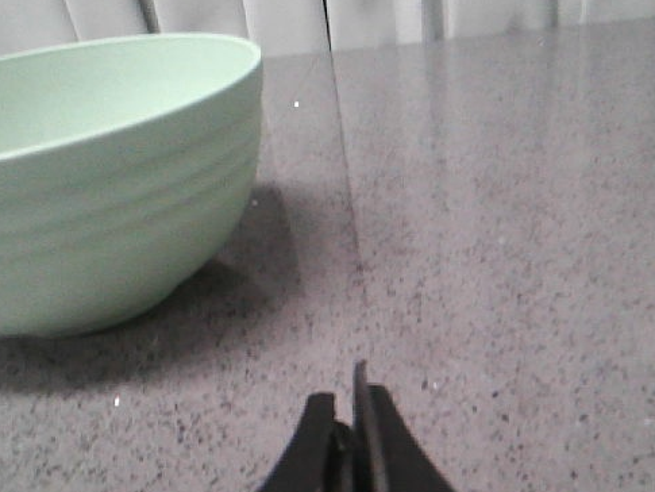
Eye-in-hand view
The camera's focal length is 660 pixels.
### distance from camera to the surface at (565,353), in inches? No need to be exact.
9

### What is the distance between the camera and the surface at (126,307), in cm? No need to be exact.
26

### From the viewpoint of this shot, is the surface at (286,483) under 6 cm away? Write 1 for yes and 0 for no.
0

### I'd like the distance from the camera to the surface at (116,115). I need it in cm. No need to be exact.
37

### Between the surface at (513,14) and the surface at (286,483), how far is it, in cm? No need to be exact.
71

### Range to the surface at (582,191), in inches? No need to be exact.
14

